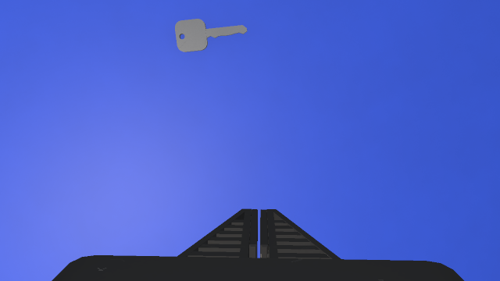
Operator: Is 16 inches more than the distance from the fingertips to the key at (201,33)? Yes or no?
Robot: yes
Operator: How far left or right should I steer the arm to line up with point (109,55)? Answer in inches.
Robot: From here, 4.5 inches to the left.
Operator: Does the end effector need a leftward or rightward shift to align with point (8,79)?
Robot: Point (8,79)? left.
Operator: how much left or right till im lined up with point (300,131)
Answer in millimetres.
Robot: Maybe 31 millimetres to the right.
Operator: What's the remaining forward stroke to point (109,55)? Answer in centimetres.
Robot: Around 14.3 centimetres forward.
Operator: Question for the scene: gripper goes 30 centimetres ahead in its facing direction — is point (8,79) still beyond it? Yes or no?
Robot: no
